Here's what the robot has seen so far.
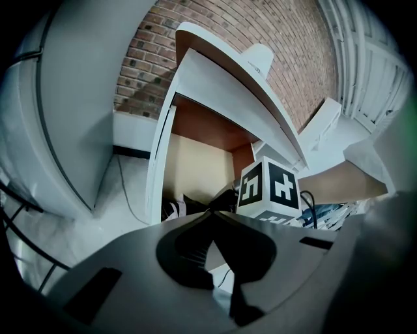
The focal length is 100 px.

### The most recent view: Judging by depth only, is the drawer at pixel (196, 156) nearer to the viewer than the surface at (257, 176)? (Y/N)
N.

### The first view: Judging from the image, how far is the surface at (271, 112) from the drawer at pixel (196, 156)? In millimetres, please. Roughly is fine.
250 millimetres.

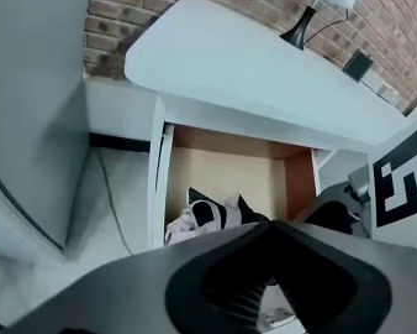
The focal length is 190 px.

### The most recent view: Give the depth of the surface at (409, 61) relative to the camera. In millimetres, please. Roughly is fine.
608 millimetres.

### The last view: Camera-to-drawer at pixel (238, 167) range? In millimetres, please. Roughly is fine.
404 millimetres.

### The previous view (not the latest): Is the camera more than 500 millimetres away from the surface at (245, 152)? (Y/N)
N.

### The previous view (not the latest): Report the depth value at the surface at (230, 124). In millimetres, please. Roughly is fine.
257 millimetres.

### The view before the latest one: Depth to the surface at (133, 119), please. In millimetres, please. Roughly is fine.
538 millimetres.

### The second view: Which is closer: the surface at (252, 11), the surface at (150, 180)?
The surface at (150, 180).

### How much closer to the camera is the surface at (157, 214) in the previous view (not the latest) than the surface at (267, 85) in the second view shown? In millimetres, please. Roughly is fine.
48 millimetres.

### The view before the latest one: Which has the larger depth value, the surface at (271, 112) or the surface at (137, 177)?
The surface at (137, 177).

